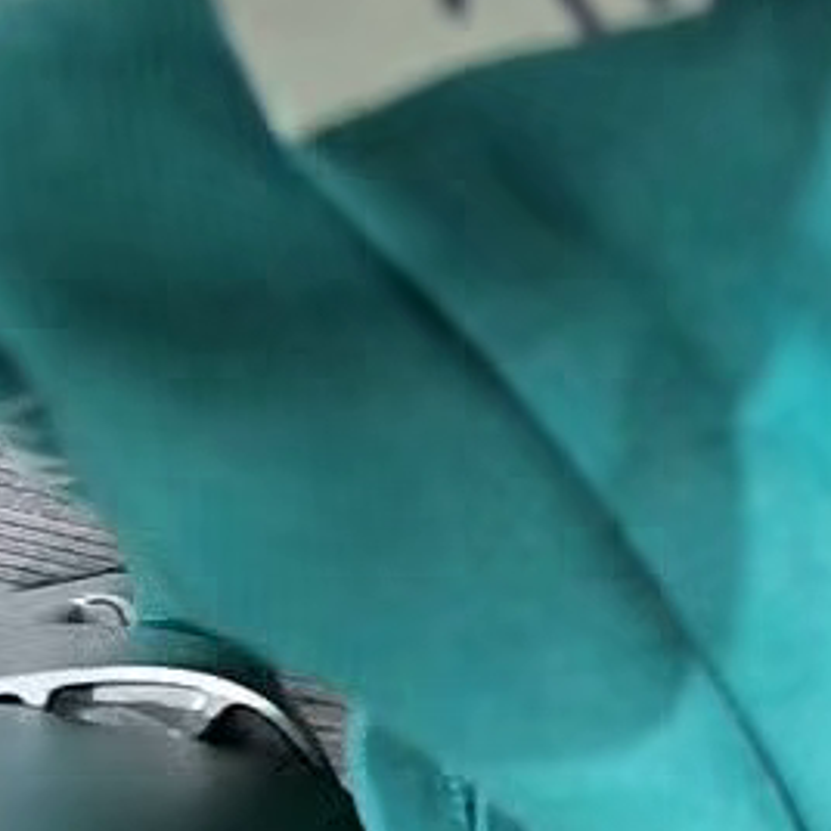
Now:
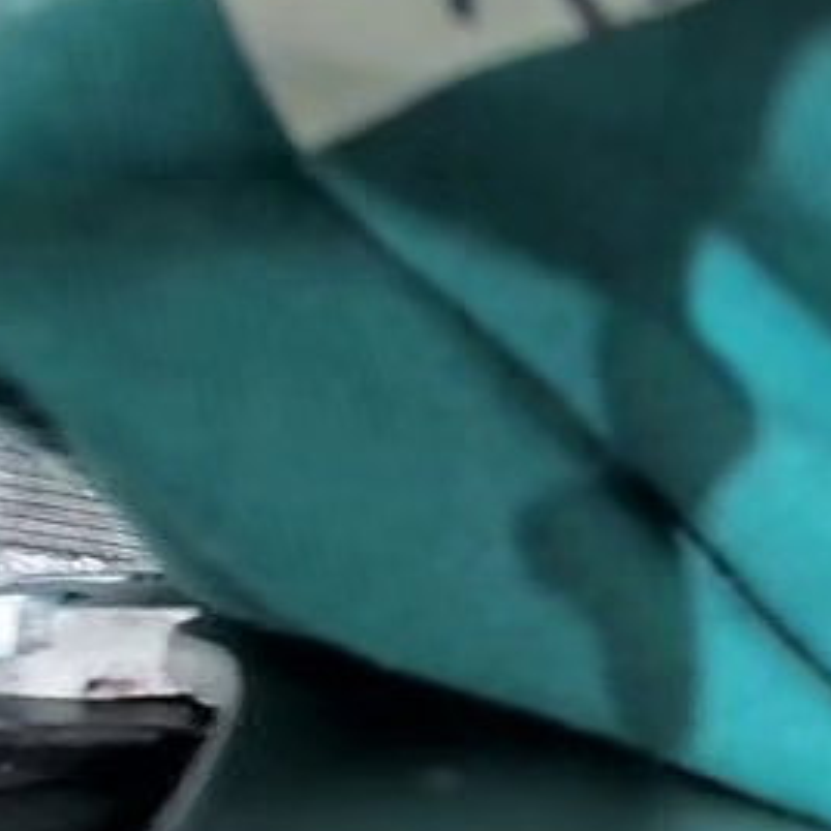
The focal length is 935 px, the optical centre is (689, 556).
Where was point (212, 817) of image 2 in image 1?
on the gripper
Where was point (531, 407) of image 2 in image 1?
moved
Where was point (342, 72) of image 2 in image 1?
moved
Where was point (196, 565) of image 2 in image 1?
on the gripper
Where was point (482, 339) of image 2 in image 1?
moved
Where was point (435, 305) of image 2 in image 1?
moved
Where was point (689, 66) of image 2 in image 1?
moved
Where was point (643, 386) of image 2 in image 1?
moved
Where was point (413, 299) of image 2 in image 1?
moved
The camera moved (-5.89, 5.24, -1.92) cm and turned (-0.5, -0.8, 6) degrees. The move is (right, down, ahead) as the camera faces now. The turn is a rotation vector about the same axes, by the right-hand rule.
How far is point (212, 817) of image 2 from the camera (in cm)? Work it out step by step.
Match in image 1: it moves with the camera, so can't triangulate
Depth by eye ≈ 7.1 cm
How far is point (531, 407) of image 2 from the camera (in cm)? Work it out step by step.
Match in image 1: it moved, so can't triangulate
Depth by eye ≈ 6.5 cm
